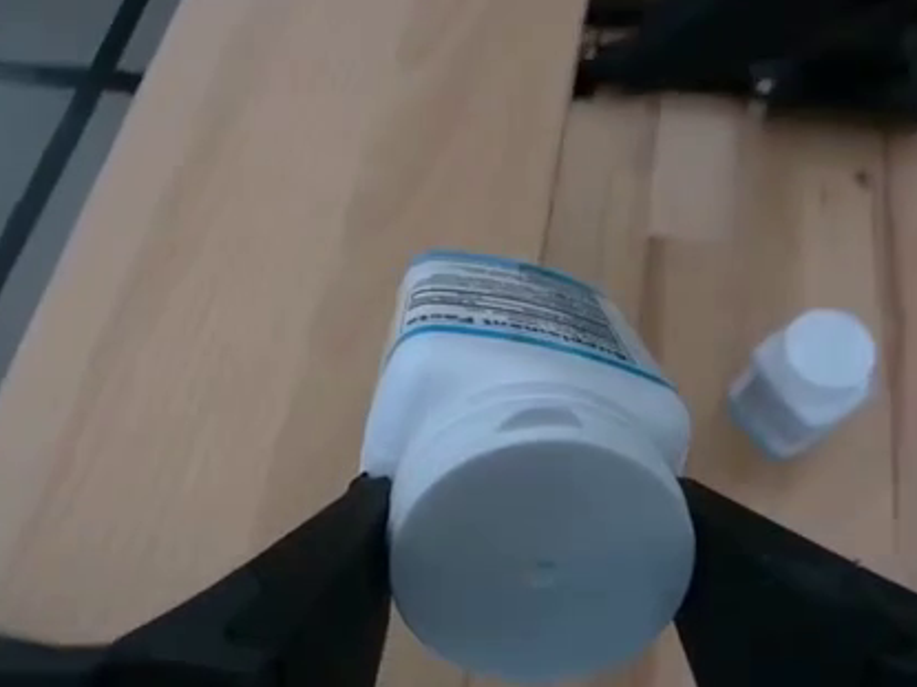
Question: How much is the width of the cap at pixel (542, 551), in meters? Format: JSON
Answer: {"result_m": 0.038}

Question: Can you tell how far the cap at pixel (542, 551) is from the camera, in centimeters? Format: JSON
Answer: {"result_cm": 9.0}

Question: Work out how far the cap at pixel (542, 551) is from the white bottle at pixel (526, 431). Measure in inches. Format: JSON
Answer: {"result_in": 0.6}

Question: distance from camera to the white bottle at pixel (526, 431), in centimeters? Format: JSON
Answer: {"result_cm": 8.9}

